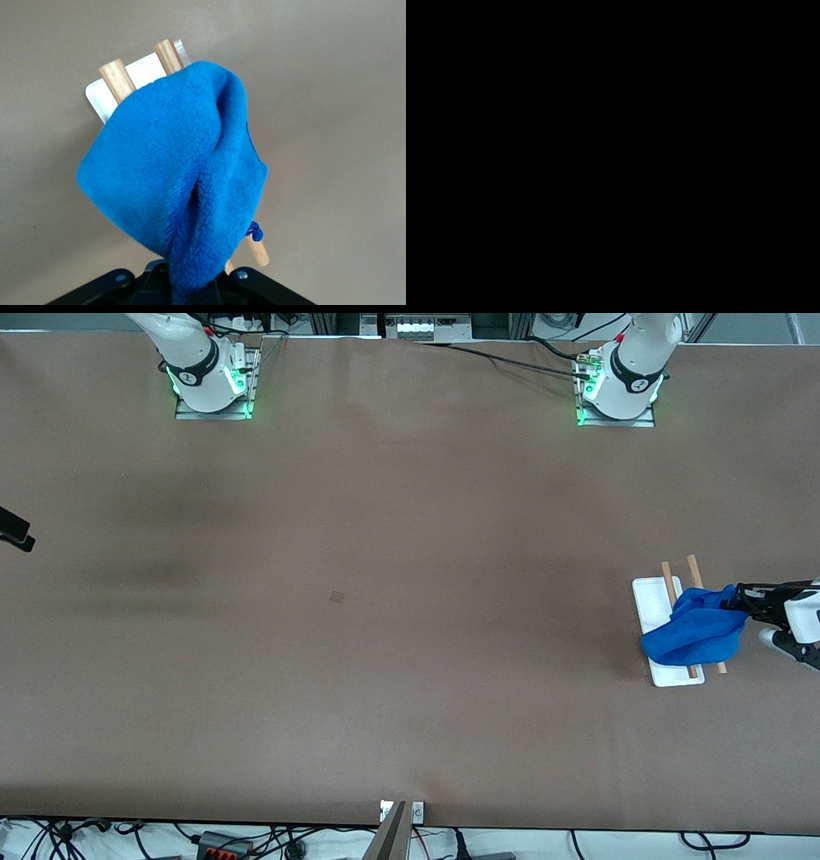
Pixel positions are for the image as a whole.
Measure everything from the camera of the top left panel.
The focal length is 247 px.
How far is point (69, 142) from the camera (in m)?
0.26
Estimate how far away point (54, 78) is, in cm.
24.5
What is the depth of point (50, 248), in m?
0.28
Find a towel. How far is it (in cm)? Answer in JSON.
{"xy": [178, 178], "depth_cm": 10.5}
